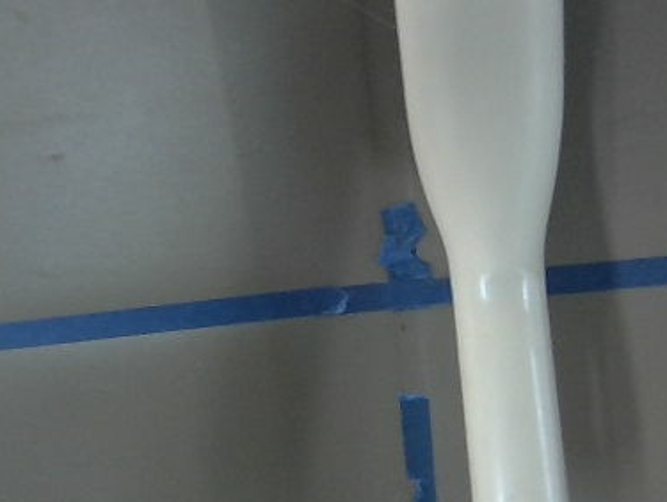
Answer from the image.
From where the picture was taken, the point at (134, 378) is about 28.7 centimeters away.
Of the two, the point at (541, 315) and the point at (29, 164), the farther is the point at (29, 164).
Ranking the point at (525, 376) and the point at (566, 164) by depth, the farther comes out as the point at (566, 164).
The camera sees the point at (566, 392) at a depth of 27.8 centimeters.
